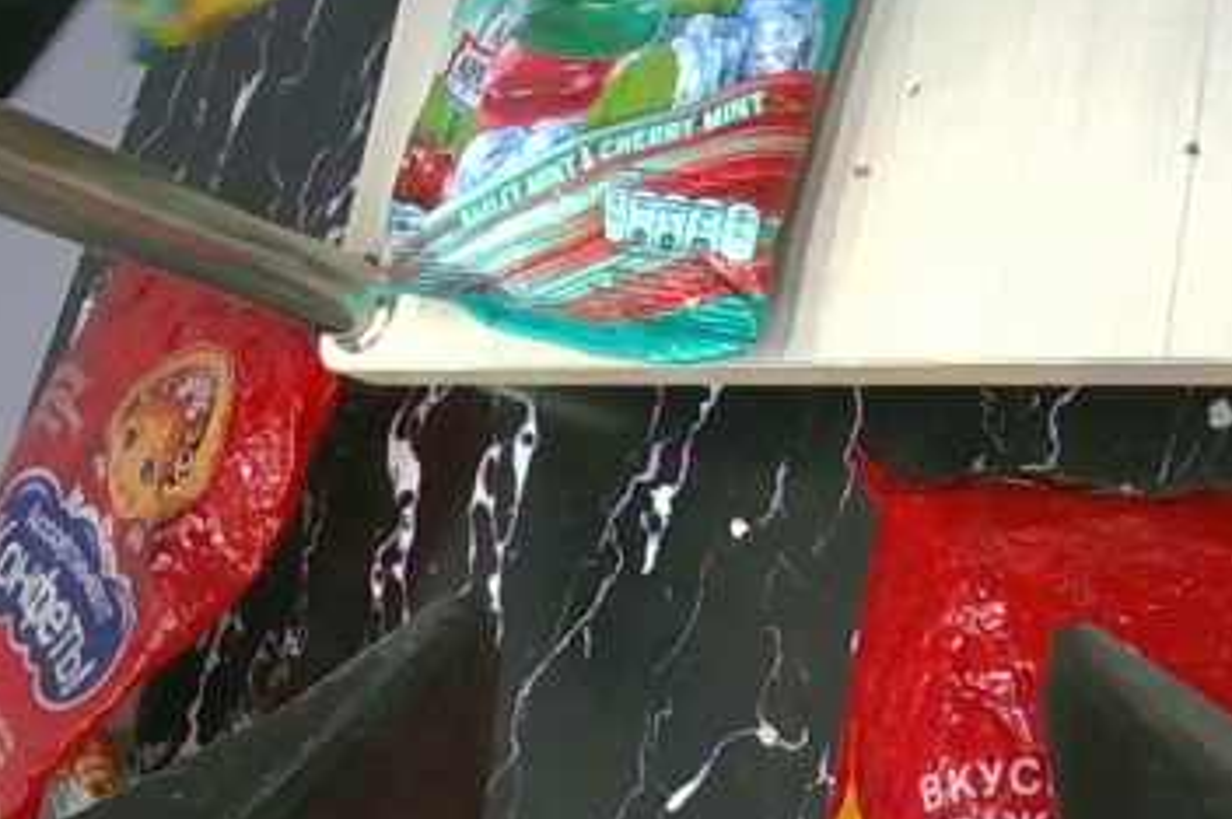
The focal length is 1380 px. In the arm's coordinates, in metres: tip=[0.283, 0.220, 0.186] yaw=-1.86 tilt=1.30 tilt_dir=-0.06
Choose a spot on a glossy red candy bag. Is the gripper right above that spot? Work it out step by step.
Glossy red candy bag: at (145, 498)
Spot straight below the gripper: (1155, 762)
Error right in the image ≈ -0.355 m
Error up in the image ≈ 0.122 m
Image right, in the arm's axes = (cos(yaw), sin(yaw)) = (cos(-1.86), sin(-1.86)) = (-0.285, -0.958)
Image up, in the arm's axes = (-sin(yaw), cos(yaw)) = (0.958, -0.285)
Move = error right · image right + error up · image up = -0.355 · (-0.285, -0.958) + 0.122 · (0.958, -0.285) = (0.218, 0.305) m
Target = tip + move = (0.283, 0.220) + (0.218, 0.305) = (0.501, 0.525) m
Distance to move = √(0.218² + 0.305²) = 0.375 m
Lined up (within 0.02 m)? 0.375 ≥ 0.02, so no
